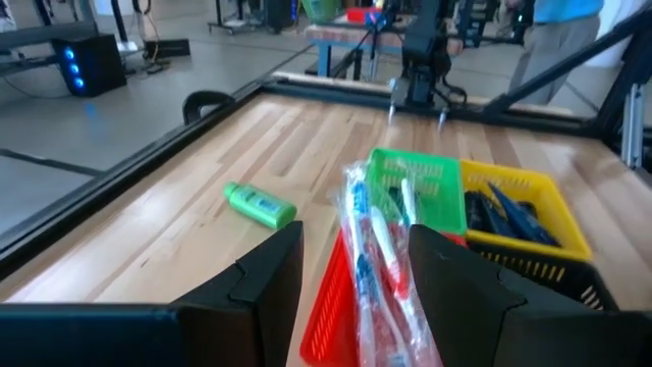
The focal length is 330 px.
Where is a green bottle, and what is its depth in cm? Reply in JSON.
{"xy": [252, 202], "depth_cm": 39.2}
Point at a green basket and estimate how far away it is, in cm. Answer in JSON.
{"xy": [394, 164], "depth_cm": 45.5}
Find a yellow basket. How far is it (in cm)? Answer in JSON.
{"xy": [526, 185], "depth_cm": 41.8}
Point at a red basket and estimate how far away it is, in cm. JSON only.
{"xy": [329, 343], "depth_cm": 26.1}
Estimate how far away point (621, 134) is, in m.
0.625
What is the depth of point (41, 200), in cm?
178.9
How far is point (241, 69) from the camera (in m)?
4.115
